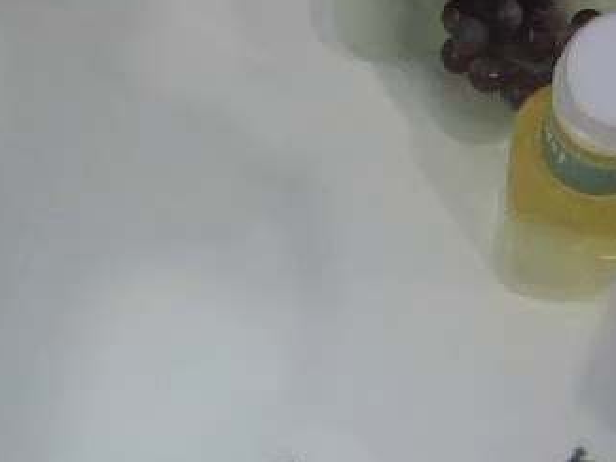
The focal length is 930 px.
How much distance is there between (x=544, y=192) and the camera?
1.089 feet

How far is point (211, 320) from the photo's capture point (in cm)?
48.0

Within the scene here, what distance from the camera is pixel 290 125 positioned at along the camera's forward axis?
1.647 ft

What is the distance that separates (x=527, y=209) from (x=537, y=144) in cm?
2.5

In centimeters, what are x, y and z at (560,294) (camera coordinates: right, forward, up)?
(12.1, 43.8, -3.0)

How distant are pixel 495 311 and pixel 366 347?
6.7 cm

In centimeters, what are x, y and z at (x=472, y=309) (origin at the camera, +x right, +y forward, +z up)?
(8.2, 46.1, -3.9)

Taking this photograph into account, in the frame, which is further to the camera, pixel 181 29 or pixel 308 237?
pixel 181 29

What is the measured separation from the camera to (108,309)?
490mm

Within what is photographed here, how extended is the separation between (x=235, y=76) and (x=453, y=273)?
16.0 centimetres

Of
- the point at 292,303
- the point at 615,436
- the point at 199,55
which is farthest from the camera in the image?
the point at 199,55

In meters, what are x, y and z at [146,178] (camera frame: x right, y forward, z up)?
(-0.084, 0.506, 0.027)

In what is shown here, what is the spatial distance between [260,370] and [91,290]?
98 mm

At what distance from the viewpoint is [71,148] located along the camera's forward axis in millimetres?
517

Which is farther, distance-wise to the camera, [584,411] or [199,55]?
[199,55]

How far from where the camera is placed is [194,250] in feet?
1.613

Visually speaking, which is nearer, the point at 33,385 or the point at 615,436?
the point at 615,436

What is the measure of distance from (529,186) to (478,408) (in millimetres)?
152

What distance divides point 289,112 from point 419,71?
0.073 meters

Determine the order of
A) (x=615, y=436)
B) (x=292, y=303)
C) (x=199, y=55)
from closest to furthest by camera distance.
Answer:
1. (x=615, y=436)
2. (x=292, y=303)
3. (x=199, y=55)

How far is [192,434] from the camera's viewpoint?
0.466m

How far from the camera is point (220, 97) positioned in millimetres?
513

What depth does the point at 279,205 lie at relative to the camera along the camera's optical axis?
0.491 metres
